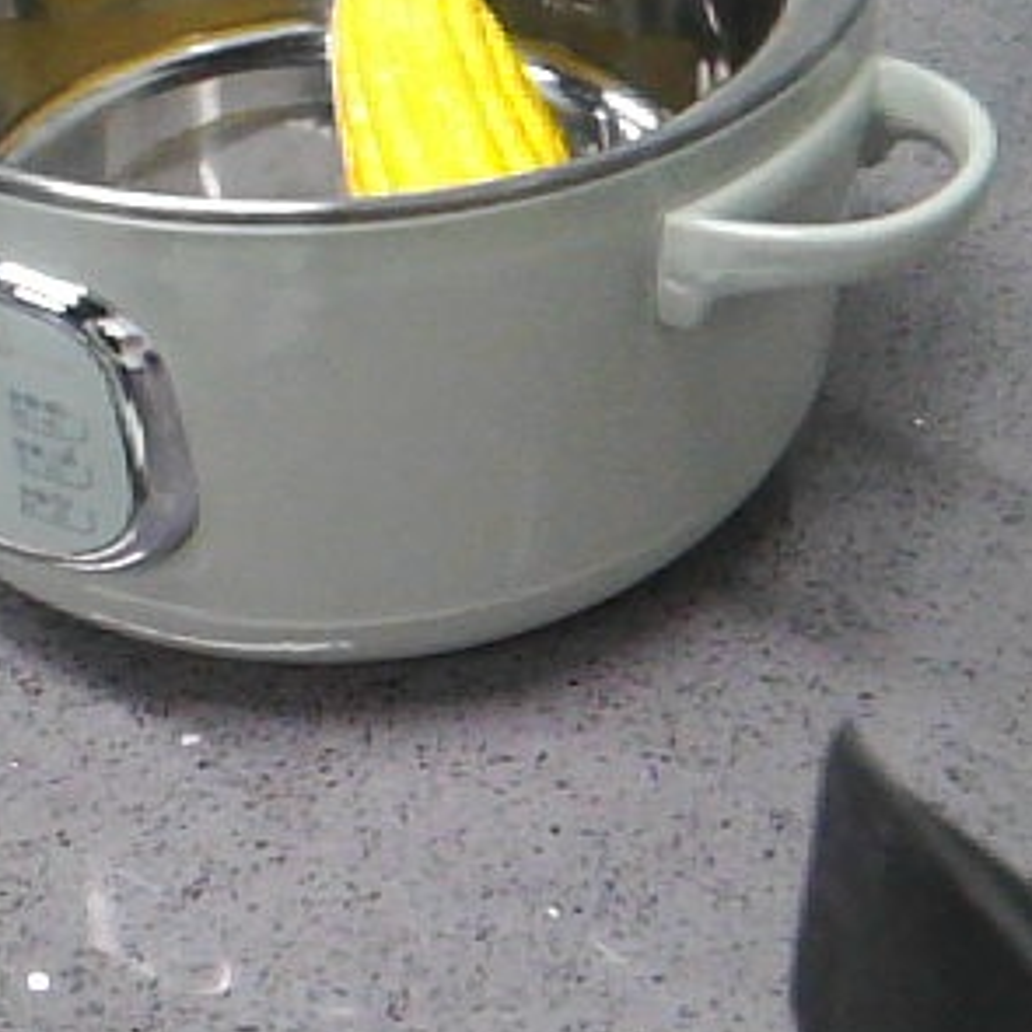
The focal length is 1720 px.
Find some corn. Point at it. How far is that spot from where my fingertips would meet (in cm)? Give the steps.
Where the fingertips would meet: pixel (358, 925), depth ≈ 11.7 cm
Corn: pixel (439, 106), depth ≈ 39.0 cm
Ahead = object depth − fingertip depth = 39.0 − 11.7 = 27.3 cm
Right of the fingertips ≈ 2.5 cm
Down from the fingertips ≈ -11.0 cm
Total distance = √(ahead² + right² + down²) = √(27.3² + 2.5² + (-11.0)²) = 29.5 cm
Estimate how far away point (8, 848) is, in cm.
36.0
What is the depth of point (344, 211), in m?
0.29
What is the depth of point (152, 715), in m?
0.38
